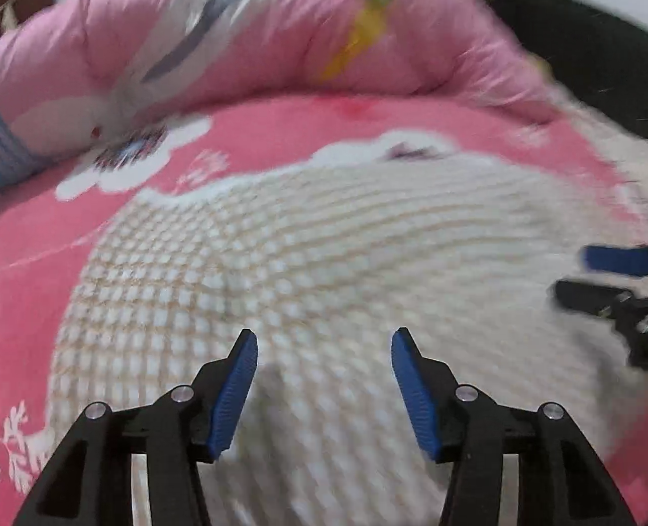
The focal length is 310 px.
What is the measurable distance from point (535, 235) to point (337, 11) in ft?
1.375

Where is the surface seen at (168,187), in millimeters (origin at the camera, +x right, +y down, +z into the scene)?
(-166, -80, 293)

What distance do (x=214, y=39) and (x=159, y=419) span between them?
18.82 inches

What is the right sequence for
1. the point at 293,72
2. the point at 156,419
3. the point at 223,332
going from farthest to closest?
the point at 293,72 → the point at 223,332 → the point at 156,419

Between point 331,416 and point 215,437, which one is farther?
point 331,416

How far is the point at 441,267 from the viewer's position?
172 millimetres

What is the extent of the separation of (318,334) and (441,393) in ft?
0.258

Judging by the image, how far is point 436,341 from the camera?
0.142 m

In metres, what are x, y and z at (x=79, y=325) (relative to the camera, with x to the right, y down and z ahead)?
(-0.134, 0.035, 0.128)

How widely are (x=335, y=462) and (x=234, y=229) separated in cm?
14.7

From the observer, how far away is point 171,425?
0.203 ft

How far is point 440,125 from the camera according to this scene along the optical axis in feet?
1.339

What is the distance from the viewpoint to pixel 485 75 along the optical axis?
1.478 feet

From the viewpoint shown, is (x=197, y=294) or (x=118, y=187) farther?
(x=118, y=187)

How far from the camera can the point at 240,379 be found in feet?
0.303

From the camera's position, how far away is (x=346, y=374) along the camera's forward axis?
133 millimetres

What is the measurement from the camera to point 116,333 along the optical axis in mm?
132

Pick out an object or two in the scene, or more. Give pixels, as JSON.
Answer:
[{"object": "pink floral bedspread", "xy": [7, 292]}, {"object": "dark headboard", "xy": [625, 91]}]
